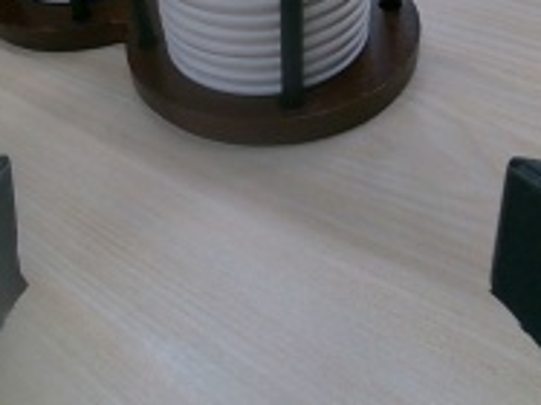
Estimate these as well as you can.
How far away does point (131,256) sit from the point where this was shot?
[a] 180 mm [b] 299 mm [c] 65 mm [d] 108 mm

[a] 180 mm

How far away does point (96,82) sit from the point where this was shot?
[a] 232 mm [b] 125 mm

[a] 232 mm

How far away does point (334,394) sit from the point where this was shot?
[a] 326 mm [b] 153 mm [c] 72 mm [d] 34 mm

[b] 153 mm

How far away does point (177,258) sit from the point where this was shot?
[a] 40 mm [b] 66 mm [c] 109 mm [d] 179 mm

[d] 179 mm

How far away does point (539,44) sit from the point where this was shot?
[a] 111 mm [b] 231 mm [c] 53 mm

[b] 231 mm

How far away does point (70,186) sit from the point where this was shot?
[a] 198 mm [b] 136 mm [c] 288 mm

[a] 198 mm

